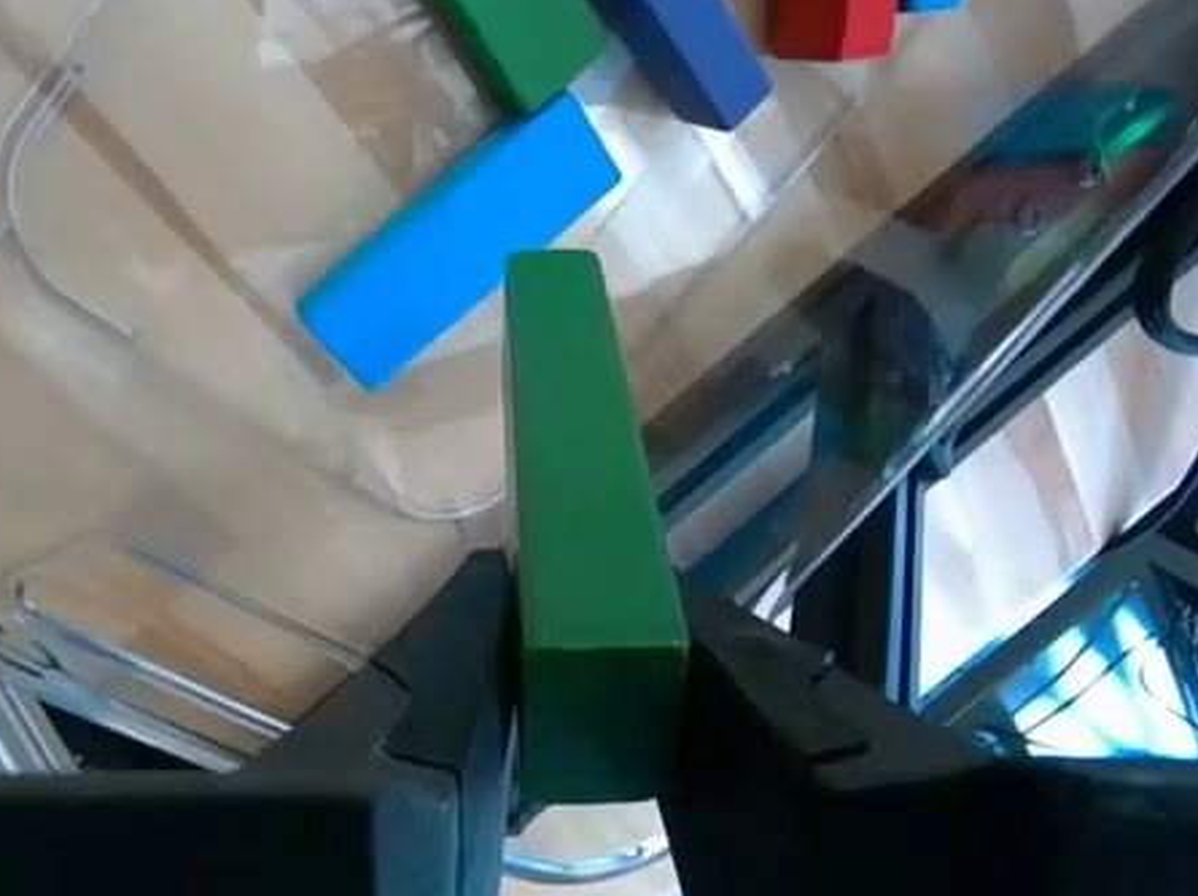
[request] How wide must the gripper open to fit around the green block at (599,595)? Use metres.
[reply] Around 0.014 metres, I'd say.
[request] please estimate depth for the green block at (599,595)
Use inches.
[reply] 3.1 inches, roughly.
